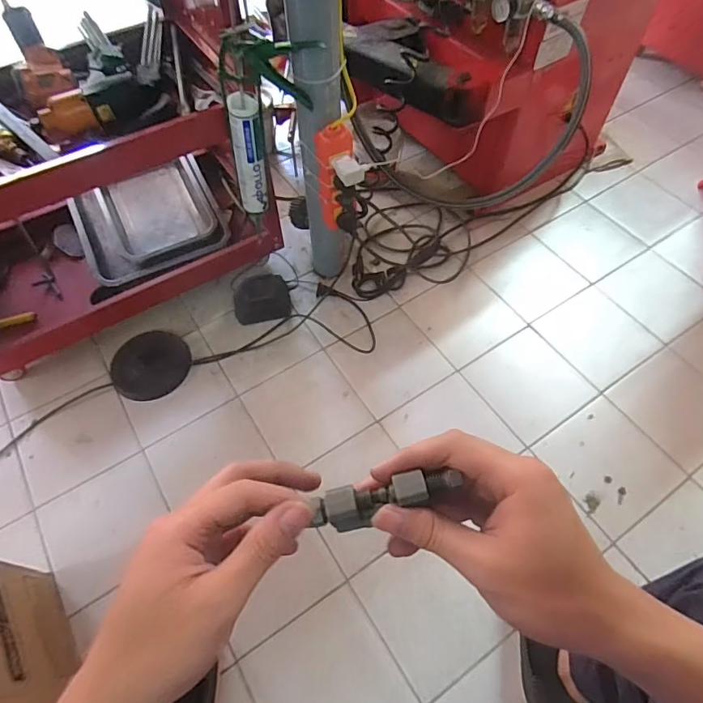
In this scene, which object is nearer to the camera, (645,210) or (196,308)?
(196,308)

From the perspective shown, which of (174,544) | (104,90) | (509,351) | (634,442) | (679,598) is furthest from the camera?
(509,351)

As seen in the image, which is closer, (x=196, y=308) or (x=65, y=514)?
(x=65, y=514)

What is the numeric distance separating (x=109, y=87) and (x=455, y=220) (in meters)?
0.76

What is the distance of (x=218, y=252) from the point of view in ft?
3.40

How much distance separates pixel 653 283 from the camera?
1051 mm

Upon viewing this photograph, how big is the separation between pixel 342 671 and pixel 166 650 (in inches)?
23.53

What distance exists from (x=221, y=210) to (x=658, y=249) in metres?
1.00

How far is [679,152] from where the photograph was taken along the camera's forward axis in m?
1.23

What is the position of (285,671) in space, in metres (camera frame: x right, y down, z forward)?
(-0.098, 0.475, 0.701)

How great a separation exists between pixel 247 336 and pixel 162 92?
1.532ft

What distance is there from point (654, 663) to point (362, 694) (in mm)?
598

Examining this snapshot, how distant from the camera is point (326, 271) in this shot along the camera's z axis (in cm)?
105.2

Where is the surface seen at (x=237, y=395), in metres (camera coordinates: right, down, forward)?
(-0.227, 0.088, 0.942)

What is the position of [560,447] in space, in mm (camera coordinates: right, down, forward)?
(383, 176, 868)

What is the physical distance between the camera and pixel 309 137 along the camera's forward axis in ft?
2.58

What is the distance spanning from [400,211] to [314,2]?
597 millimetres

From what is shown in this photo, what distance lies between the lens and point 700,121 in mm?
1281

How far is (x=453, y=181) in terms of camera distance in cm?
125.4

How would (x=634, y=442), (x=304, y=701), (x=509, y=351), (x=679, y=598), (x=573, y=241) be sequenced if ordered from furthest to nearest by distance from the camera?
1. (x=573, y=241)
2. (x=509, y=351)
3. (x=634, y=442)
4. (x=304, y=701)
5. (x=679, y=598)

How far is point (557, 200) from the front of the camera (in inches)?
46.76

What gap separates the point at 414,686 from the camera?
26.87 inches
